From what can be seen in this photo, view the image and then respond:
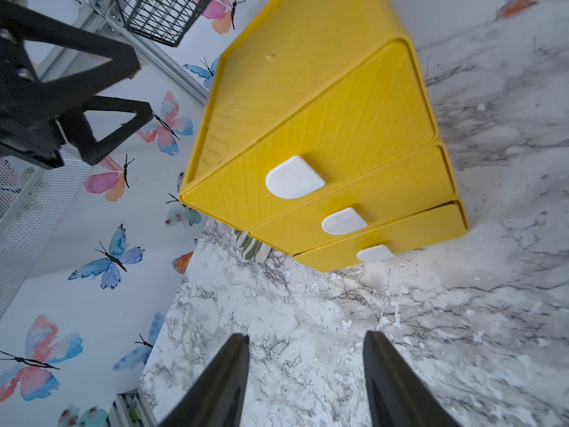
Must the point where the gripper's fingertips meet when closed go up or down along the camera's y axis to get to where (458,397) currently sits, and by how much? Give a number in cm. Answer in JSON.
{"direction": "down", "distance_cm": 10.1}

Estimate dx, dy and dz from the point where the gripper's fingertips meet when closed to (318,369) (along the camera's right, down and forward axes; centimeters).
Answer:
(3.6, 13.0, 19.9)

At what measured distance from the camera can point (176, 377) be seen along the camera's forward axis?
1.565 feet

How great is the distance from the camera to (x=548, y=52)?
0.256 m

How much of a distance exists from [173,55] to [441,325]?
756mm

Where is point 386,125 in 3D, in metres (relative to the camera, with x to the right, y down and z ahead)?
(0.059, -0.047, 0.133)

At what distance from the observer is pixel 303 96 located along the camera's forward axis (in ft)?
0.429

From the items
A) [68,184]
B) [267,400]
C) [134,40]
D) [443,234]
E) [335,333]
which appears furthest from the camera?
[134,40]

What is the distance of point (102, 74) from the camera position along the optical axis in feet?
0.545

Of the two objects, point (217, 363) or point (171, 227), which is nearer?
point (217, 363)

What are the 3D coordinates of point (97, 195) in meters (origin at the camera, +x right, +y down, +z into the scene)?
(-0.422, -0.039, 0.570)

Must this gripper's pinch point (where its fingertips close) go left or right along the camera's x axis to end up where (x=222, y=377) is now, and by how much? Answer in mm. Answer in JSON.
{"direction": "left", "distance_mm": 25}

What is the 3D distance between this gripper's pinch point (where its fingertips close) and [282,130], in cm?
10.6

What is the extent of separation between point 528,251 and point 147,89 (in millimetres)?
778

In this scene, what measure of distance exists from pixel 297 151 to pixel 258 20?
0.193m

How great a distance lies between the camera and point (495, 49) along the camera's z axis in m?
0.301

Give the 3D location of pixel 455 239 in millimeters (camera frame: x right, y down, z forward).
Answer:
(186, 26, 248)

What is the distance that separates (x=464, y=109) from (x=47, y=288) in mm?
800

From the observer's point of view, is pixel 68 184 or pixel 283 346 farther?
pixel 68 184

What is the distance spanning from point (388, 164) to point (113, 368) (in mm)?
742

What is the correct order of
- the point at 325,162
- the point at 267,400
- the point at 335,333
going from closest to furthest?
the point at 325,162 < the point at 335,333 < the point at 267,400

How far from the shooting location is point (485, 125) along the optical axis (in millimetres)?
272

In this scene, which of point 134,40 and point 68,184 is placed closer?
point 68,184

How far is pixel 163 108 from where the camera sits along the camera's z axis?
651mm

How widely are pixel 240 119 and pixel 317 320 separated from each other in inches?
10.11

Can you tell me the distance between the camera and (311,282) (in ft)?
1.155

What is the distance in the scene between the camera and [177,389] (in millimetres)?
461
